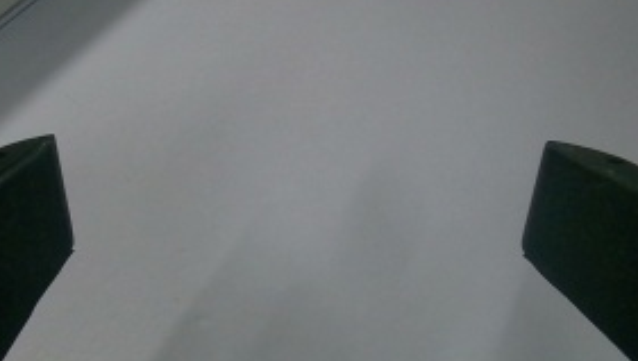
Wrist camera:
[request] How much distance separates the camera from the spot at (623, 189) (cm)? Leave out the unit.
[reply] 7.2
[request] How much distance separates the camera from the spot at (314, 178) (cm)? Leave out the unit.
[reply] 16.2
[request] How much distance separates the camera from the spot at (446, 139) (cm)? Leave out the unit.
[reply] 17.2
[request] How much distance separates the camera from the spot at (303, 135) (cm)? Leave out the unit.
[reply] 17.0
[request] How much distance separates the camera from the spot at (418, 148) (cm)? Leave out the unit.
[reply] 16.9
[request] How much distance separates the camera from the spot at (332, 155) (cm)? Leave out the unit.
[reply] 16.6
